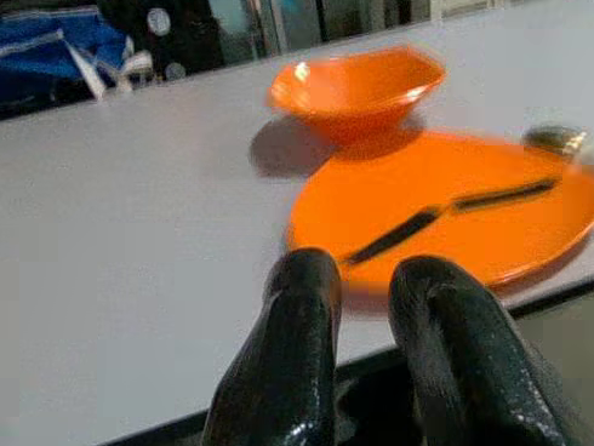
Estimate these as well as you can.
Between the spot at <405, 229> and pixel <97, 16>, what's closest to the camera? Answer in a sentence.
Comparing the spot at <405, 229> and pixel <97, 16>, the smaller distance from the camera belongs to the spot at <405, 229>.
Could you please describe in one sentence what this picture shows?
Two dark gripper fingers reach towards a pale table holding an orange bowl, an orange plate with a dark, thin item on it, and a shiny metallic object at the right.
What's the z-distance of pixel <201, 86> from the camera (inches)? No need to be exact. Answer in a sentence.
Seen from the camera, pixel <201, 86> lies at a depth of 33in.
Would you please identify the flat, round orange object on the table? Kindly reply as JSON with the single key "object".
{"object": "plate"}
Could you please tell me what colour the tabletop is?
Light grey or white
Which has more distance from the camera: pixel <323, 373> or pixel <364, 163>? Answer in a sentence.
Given pixel <364, 163> and pixel <323, 373>, the farther one from the lens is pixel <364, 163>.
